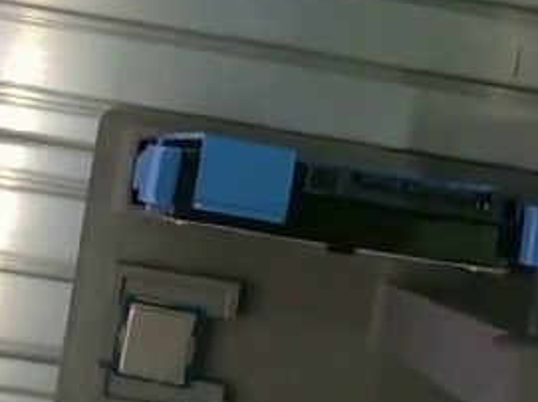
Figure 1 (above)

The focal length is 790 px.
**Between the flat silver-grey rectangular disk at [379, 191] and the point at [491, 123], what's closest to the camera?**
the flat silver-grey rectangular disk at [379, 191]

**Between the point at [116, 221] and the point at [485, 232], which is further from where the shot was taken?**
the point at [116, 221]

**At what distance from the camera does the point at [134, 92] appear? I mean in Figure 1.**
370 mm

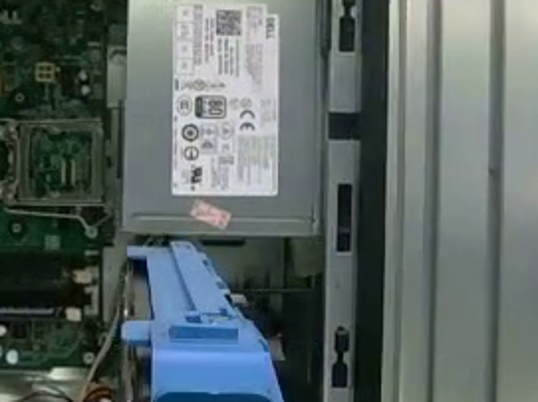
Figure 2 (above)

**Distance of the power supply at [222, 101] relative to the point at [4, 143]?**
176 mm

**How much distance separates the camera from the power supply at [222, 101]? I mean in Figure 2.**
315 mm

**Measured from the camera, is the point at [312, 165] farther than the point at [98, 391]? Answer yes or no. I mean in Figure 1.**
no

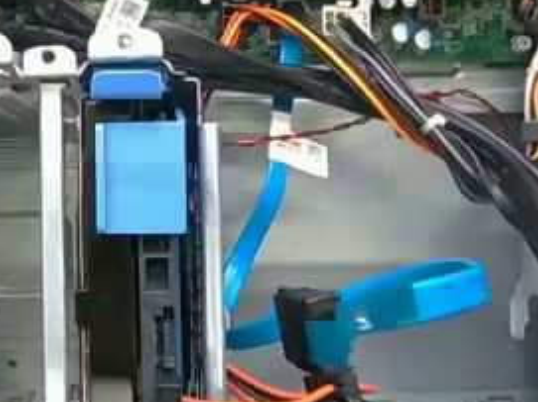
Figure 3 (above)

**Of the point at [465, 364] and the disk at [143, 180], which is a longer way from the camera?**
the point at [465, 364]

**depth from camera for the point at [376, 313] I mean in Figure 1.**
389 mm

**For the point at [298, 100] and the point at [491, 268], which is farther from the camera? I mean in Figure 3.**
the point at [491, 268]

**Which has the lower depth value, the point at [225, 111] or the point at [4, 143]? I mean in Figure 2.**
the point at [225, 111]

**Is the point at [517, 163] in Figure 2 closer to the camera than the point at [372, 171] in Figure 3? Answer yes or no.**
no

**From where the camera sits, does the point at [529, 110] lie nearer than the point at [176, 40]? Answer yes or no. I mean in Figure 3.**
no

